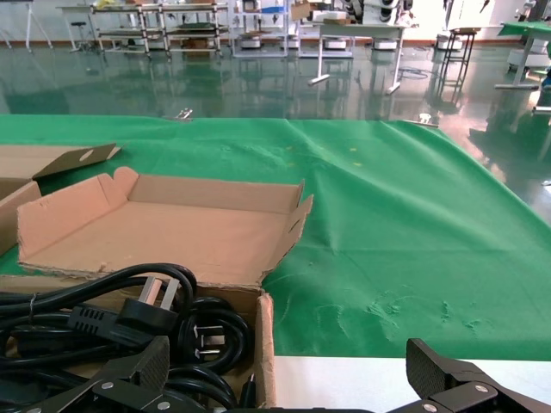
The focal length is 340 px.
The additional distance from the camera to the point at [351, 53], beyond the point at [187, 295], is 12 ft.
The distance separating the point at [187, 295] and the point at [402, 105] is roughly 10 ft.
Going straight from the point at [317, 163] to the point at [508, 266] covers 1 ft.
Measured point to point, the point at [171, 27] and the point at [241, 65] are 4 ft apart.
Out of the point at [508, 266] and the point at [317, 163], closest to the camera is the point at [508, 266].
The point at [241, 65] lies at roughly 13 ft from the camera.
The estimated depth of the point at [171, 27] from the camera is 14 ft.
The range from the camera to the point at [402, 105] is 9 ft.
